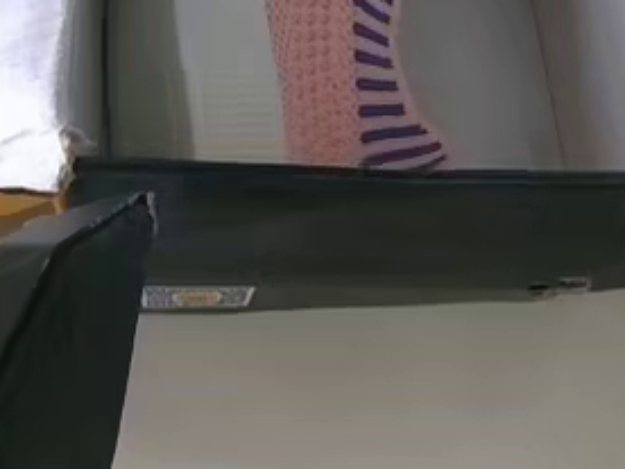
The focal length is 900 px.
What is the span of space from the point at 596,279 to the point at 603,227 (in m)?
0.04

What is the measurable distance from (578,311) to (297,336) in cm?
7.1

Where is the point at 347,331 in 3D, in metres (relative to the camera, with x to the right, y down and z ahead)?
(0.009, 0.023, 0.215)

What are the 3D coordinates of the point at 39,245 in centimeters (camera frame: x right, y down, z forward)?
(-2.4, 0.1, 8.1)

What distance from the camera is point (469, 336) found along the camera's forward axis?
216 mm

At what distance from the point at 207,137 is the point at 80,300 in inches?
3.66

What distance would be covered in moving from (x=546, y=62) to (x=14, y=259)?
0.19 metres

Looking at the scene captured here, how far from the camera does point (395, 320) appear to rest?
217mm

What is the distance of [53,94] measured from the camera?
0.451 feet

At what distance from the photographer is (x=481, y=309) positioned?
21.9 centimetres

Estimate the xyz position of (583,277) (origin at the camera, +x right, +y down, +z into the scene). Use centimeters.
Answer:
(6.1, 1.0, 20.0)

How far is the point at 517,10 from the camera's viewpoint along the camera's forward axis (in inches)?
9.81

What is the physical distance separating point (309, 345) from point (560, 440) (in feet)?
0.21

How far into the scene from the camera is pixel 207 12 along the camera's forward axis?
0.578 feet

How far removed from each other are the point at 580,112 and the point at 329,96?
0.245ft

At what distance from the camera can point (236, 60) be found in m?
0.18

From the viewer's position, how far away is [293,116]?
0.18 meters

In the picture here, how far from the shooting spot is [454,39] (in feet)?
0.80
